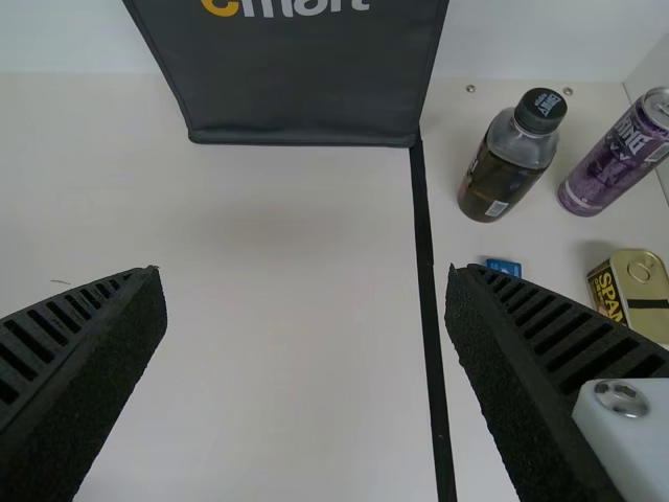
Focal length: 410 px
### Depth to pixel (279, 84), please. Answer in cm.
around 45.6 centimeters

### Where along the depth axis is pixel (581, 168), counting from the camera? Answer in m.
around 0.466 meters

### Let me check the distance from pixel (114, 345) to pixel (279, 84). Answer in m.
around 0.425 meters

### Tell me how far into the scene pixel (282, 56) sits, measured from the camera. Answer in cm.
around 42.3 centimeters

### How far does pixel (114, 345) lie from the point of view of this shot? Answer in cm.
around 8.5 centimeters

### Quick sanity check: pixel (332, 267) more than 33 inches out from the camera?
nope

